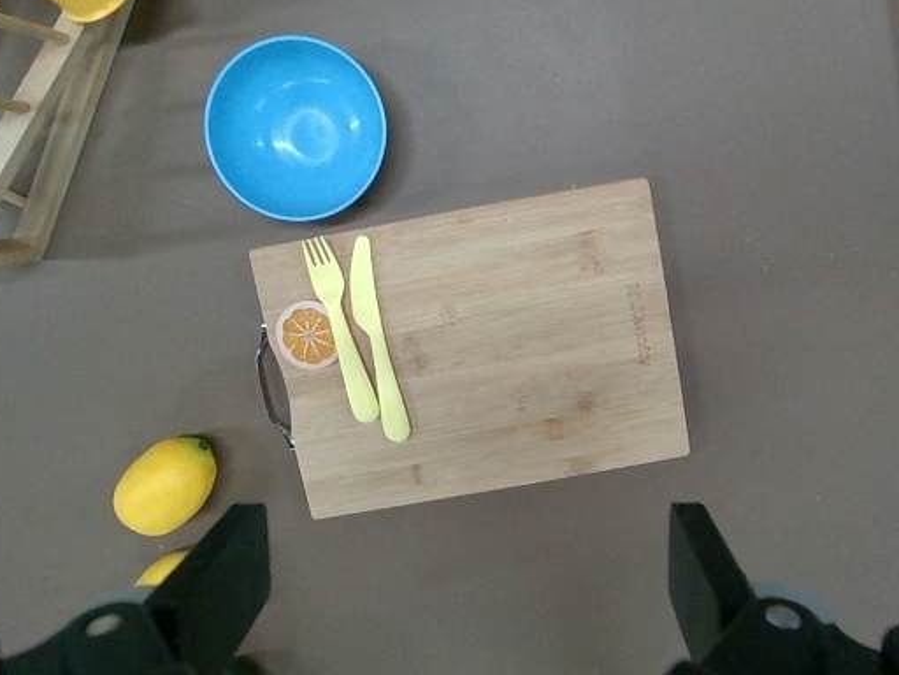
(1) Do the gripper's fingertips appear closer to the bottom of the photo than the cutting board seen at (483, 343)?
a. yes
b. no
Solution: a
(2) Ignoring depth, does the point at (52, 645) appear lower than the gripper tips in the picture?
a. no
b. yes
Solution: b
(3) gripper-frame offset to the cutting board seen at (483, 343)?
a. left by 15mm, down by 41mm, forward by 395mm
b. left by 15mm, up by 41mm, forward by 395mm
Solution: a
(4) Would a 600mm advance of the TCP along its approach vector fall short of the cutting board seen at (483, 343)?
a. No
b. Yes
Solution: a
